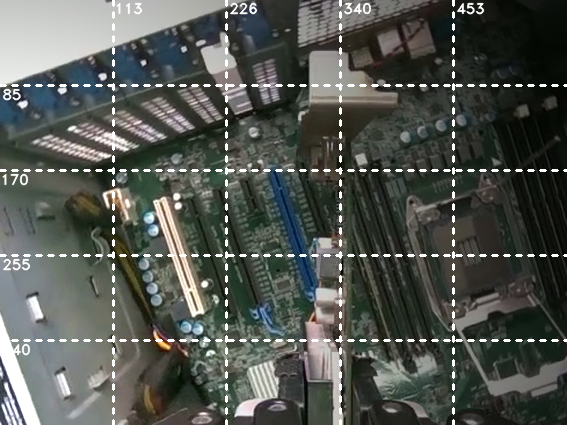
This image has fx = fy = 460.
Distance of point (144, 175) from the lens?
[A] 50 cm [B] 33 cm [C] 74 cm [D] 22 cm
B
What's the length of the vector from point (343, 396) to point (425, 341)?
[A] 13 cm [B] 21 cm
B
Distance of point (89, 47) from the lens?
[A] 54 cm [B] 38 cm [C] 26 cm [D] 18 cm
D
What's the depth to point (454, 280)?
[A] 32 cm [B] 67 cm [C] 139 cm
A
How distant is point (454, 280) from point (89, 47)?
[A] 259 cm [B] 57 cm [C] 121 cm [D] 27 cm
D
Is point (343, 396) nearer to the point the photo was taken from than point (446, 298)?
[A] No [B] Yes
B
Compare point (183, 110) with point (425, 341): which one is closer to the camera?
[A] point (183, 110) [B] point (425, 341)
A
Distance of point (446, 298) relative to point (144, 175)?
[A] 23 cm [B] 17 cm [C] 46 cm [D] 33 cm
A
